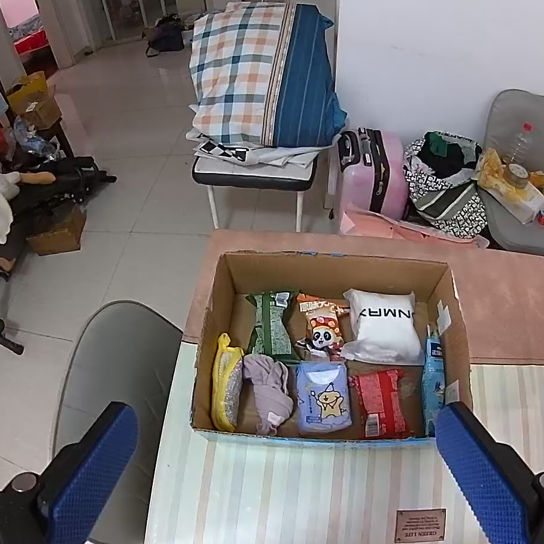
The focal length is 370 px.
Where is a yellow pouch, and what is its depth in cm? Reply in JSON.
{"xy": [226, 387], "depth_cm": 45.2}
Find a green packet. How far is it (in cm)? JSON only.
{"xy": [274, 325], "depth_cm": 51.4}
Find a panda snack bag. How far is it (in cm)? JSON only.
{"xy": [321, 325], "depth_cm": 51.8}
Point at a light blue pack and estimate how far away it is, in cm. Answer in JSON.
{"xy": [433, 387], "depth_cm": 46.5}
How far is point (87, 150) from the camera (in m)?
2.060
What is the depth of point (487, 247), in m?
1.080
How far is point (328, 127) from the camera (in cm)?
111.3
